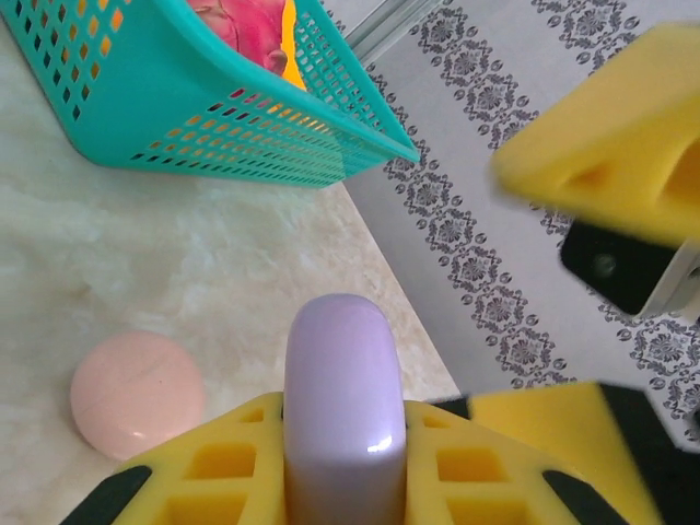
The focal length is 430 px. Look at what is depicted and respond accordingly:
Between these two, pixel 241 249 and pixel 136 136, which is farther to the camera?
pixel 241 249

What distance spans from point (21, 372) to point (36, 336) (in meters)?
0.015

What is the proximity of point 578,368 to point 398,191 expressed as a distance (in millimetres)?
317

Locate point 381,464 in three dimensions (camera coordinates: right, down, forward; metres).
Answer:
(0.006, 0.029, 0.063)

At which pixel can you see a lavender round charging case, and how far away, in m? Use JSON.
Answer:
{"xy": [339, 361], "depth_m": 0.068}

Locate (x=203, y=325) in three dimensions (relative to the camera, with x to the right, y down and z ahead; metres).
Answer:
(-0.072, 0.031, 0.224)

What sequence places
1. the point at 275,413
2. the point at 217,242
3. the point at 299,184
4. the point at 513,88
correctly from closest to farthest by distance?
the point at 275,413 < the point at 217,242 < the point at 299,184 < the point at 513,88

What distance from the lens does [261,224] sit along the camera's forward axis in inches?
12.98

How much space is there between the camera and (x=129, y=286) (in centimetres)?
19.9

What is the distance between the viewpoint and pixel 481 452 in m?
0.071

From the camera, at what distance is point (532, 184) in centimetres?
6.8

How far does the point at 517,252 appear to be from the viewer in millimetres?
536

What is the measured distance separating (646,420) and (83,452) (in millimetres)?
180

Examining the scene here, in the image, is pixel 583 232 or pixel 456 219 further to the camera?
pixel 456 219

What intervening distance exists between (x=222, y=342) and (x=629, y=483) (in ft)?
0.598

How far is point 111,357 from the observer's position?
0.152 metres

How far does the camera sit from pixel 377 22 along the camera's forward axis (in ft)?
1.954

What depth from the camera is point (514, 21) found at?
0.539 meters

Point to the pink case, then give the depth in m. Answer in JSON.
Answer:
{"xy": [137, 394], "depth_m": 0.151}
